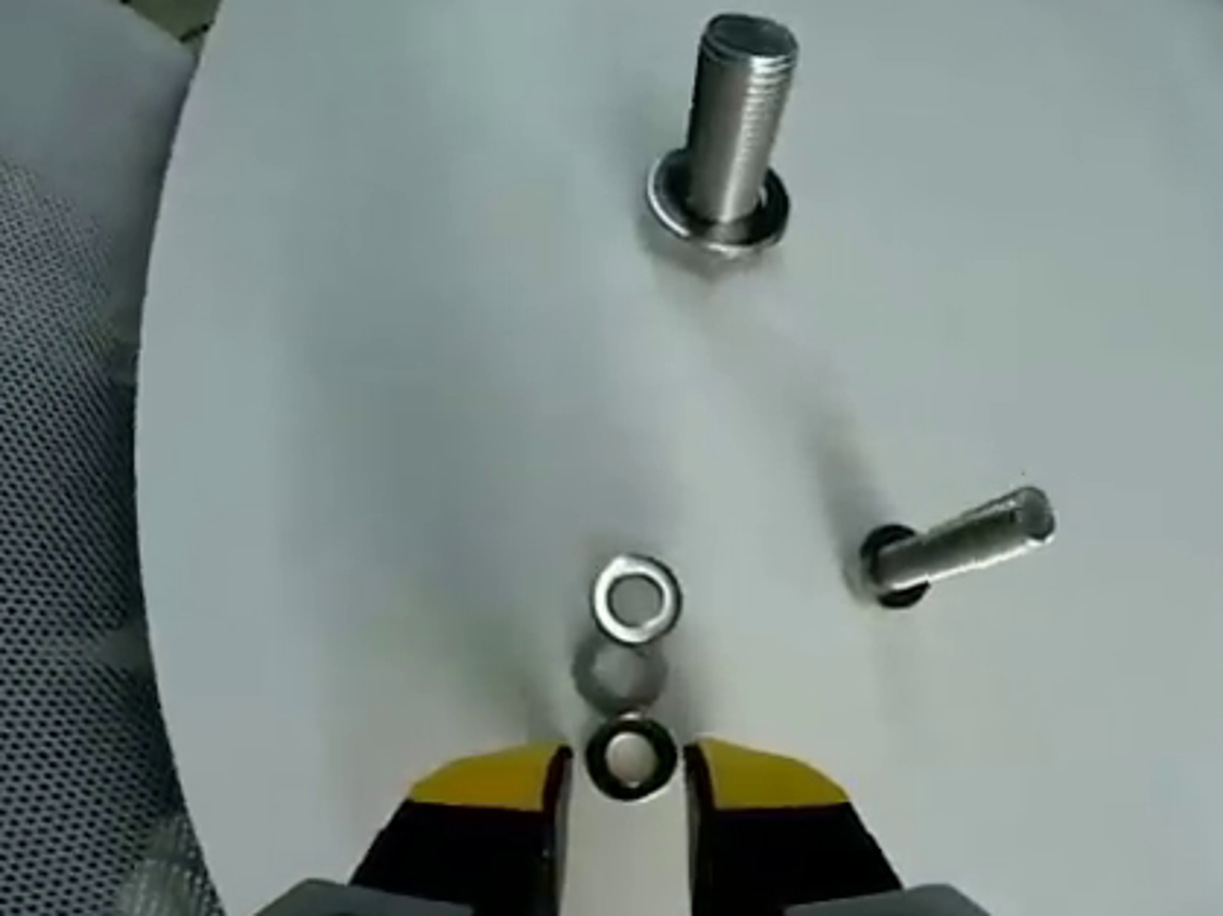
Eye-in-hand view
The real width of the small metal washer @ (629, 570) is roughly 1.9 centimeters.
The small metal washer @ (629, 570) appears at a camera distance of 13.2 centimeters.
